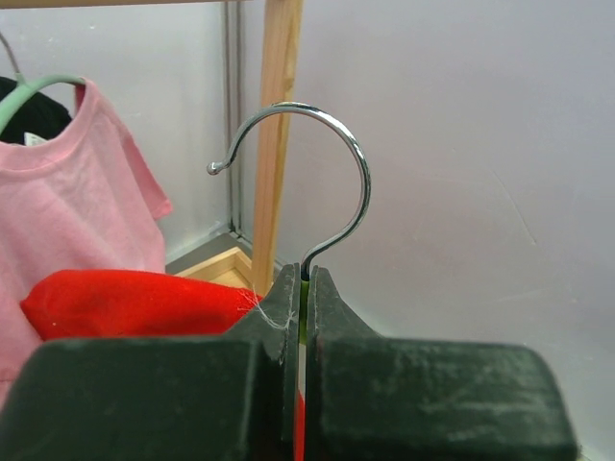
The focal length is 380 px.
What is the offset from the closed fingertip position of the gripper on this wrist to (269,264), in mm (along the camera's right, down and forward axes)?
(-65, 41, 515)

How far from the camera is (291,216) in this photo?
2.733 feet

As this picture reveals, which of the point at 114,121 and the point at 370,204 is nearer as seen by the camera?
the point at 114,121

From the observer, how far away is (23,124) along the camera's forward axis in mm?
322

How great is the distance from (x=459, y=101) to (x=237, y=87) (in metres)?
0.433

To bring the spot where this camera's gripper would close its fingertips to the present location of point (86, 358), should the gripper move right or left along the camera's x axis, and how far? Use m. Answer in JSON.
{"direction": "left", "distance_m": 0.017}

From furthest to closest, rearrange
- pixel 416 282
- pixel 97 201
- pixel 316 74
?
1. pixel 416 282
2. pixel 316 74
3. pixel 97 201

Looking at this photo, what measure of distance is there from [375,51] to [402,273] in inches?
14.92

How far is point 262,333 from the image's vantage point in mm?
82

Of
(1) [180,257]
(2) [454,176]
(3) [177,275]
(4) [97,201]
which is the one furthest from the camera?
(1) [180,257]

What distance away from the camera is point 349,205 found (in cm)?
70.5

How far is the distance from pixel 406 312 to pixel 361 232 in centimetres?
18.0

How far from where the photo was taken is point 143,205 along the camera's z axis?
0.503 meters

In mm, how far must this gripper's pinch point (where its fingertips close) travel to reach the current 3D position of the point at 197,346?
116

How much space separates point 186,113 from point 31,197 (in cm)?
49.5

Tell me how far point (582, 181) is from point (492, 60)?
7.12 inches

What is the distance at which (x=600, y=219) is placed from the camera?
1.479 feet

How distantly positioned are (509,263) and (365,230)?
0.250 m

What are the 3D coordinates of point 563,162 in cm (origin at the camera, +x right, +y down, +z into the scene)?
(30.9, -8.3, 45.0)

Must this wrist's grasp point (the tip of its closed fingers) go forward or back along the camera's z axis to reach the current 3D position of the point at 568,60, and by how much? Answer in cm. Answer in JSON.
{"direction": "forward", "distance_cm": 25.4}

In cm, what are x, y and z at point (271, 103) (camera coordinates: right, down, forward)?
(-4.6, -16.5, 48.2)

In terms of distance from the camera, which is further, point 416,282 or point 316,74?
point 416,282

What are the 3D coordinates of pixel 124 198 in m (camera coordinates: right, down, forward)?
(-0.222, -0.041, 0.454)

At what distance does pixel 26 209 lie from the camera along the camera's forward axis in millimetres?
249

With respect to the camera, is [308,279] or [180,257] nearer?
[308,279]

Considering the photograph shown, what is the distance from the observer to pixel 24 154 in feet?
0.846

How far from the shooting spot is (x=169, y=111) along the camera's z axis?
0.677 m
